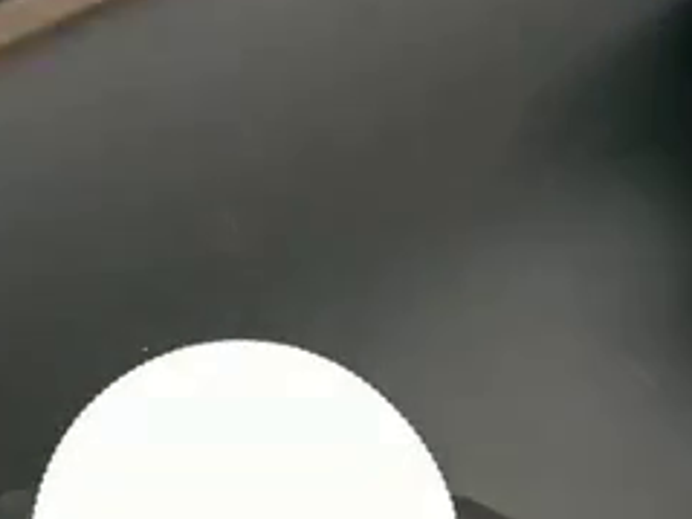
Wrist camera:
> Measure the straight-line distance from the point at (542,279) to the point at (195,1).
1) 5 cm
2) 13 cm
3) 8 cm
2)
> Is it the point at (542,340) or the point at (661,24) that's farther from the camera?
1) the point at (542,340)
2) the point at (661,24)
2)
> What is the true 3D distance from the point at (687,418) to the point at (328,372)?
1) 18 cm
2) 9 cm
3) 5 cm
1)
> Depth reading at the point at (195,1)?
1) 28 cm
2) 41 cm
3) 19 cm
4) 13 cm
1)
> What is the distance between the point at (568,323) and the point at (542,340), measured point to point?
1 cm
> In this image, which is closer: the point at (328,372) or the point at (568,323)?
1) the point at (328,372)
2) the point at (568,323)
1)
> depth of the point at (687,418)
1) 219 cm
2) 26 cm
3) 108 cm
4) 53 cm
2)
